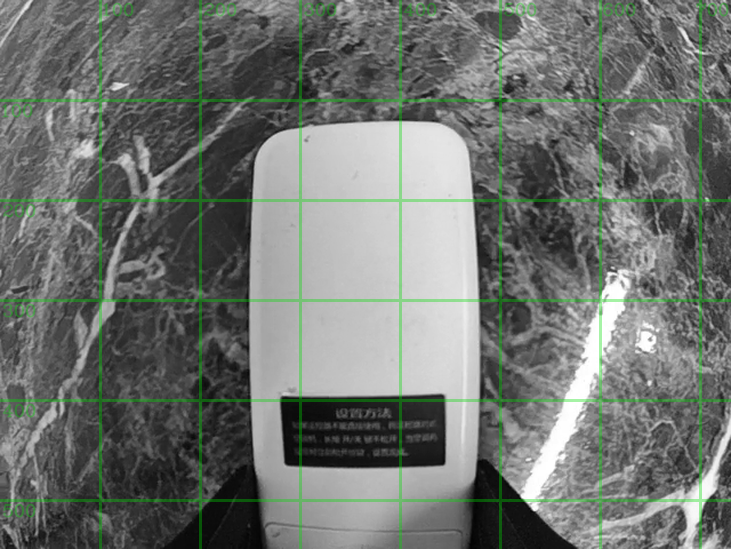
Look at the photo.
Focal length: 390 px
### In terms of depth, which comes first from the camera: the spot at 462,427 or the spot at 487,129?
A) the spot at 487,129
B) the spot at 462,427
B) the spot at 462,427

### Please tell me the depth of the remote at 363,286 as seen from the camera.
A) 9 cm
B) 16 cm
A) 9 cm

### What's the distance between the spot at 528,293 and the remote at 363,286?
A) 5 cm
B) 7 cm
A) 5 cm

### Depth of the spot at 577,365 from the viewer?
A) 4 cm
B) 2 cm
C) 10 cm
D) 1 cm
C) 10 cm

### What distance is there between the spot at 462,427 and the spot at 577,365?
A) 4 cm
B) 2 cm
A) 4 cm

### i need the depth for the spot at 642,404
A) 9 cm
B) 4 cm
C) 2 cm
A) 9 cm

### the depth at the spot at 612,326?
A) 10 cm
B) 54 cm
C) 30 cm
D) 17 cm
A) 10 cm

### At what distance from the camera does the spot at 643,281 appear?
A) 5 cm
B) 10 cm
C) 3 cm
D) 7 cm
B) 10 cm

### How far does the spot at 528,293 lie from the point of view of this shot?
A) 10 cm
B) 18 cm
A) 10 cm

